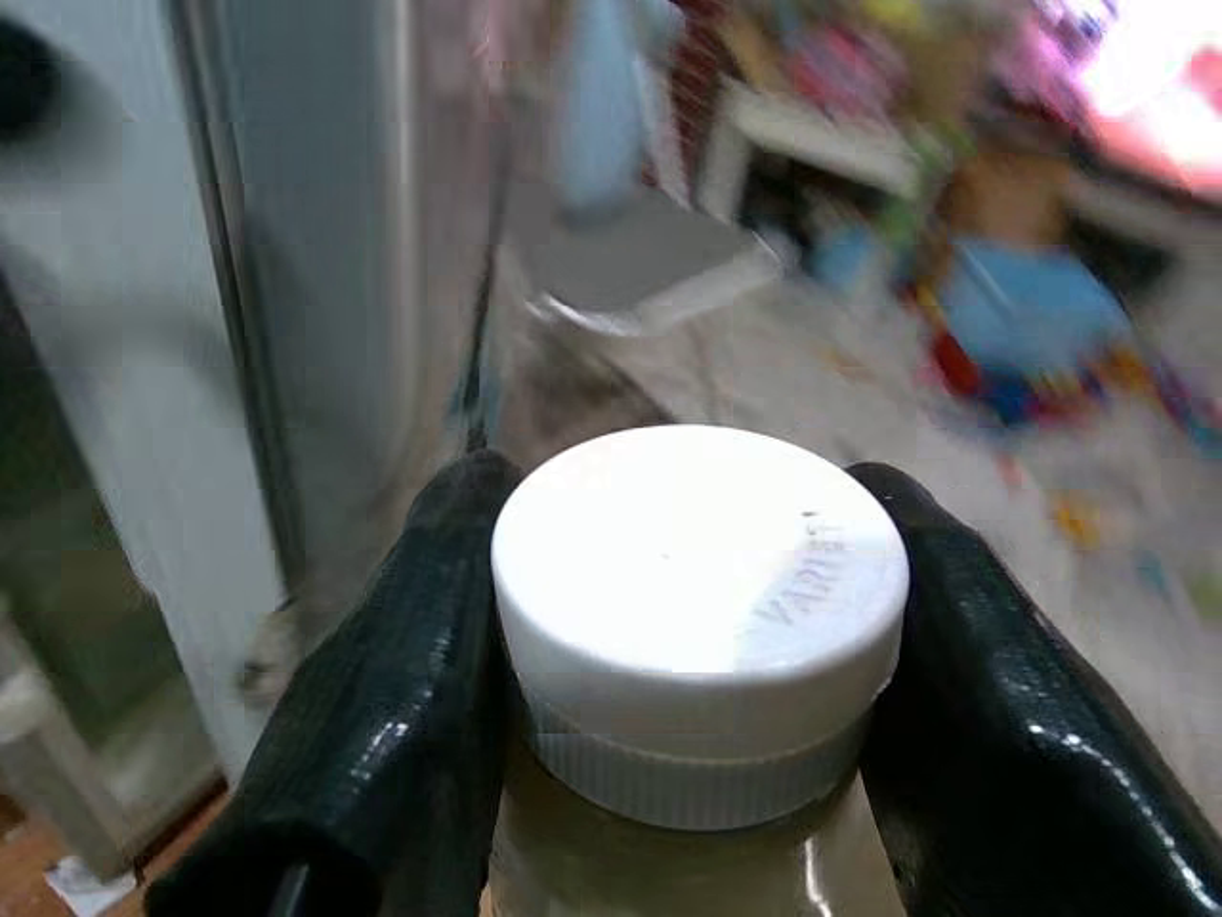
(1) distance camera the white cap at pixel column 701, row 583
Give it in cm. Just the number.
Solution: 6.4
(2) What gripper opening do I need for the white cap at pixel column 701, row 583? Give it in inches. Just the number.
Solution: 1.3
